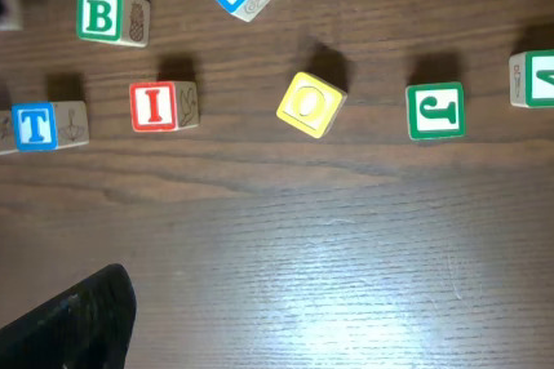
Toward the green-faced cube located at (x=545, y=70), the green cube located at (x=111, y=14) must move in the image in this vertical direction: down.
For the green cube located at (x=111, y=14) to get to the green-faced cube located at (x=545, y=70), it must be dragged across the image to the right.
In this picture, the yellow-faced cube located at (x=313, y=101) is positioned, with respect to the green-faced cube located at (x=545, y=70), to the left.
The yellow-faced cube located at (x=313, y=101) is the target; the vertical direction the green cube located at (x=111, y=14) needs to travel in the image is down.
